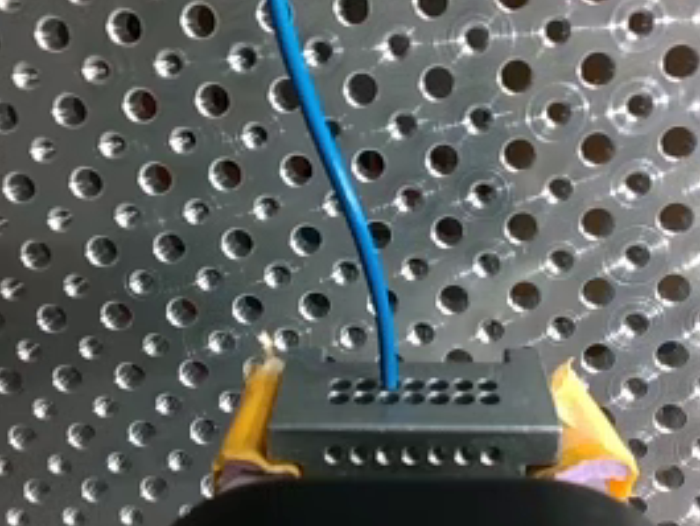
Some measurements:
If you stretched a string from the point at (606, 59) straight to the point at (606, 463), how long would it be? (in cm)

12.8 centimeters

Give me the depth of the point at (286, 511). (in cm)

7.6 centimeters

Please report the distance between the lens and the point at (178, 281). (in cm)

23.6 centimeters

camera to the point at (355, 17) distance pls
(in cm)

20.9 centimeters

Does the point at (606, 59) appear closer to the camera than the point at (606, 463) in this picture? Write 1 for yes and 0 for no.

0

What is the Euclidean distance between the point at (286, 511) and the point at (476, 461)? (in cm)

3.4 centimeters

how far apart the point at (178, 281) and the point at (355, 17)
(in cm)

9.0 centimeters

